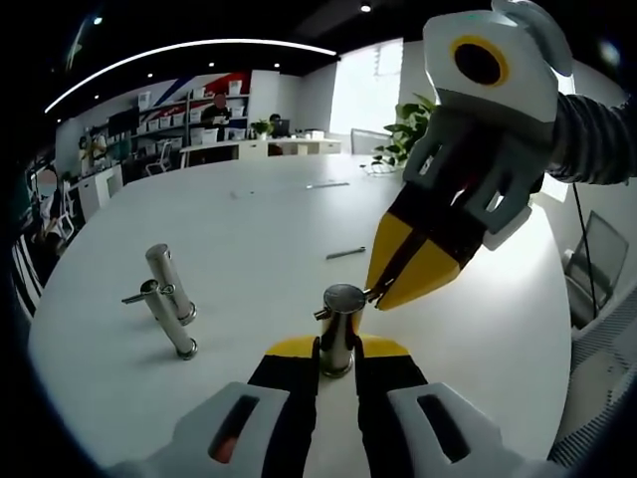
A straight line from the point at (410, 184) to the spare cotter pin at (345, 253) would be fourteen centimetres long.
Between the upright metal pin at (341, 316) and the point at (379, 213), the more distant from the lens is the point at (379, 213).
From where the picture was taken, the point at (176, 172) is about sixty-six centimetres away.
The point at (238, 254) appears at a camera distance of twenty-two centimetres.
The distance from the camera to the spare cotter pin at (345, 253) is twenty-four centimetres.
